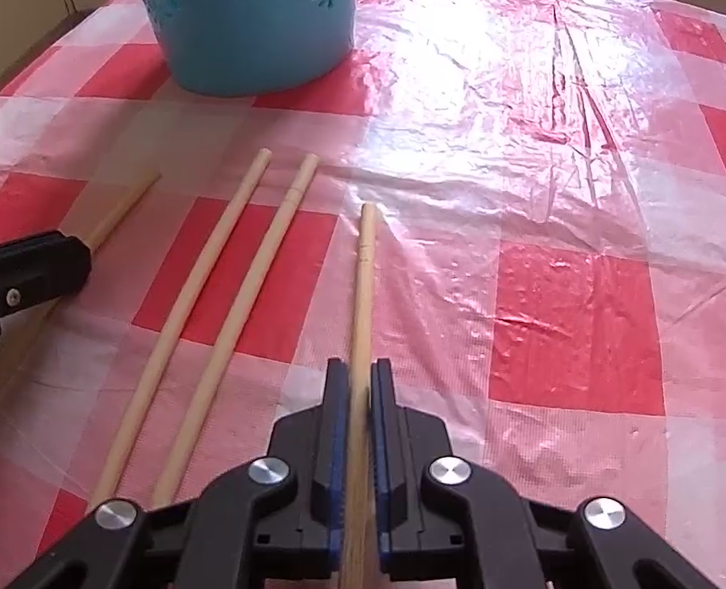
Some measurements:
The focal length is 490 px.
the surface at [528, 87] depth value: 21 centimetres
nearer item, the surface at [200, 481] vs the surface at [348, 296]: The surface at [200, 481]
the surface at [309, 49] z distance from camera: 20 centimetres
